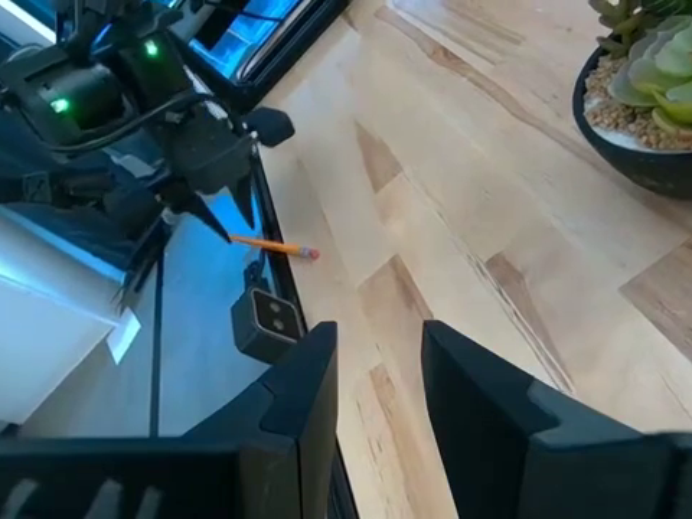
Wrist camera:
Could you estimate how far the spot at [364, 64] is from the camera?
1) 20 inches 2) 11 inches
1
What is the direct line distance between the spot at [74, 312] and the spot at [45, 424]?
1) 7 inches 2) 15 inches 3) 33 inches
3
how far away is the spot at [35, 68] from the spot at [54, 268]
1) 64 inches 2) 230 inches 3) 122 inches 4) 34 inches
3
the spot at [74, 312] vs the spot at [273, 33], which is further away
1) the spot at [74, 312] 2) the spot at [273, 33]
1
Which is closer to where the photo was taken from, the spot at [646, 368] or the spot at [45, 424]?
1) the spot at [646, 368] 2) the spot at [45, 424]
1
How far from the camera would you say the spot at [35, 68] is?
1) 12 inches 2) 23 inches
1
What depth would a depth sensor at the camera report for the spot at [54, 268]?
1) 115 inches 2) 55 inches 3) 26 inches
1
